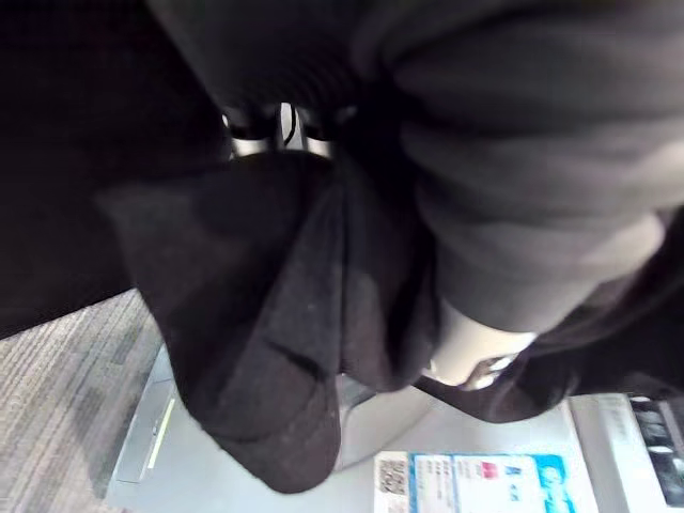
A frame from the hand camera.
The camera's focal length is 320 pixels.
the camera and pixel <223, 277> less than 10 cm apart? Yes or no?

Yes

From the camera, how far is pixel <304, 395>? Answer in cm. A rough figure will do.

Roughly 8 cm from the viewpoint.

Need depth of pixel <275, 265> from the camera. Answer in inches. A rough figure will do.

It's 3 in away.

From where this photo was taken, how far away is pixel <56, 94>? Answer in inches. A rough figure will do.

It's 5 in away.

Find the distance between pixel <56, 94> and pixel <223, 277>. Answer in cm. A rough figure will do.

About 13 cm apart.

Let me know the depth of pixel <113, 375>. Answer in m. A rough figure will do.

Somewhere near 0.58 m.

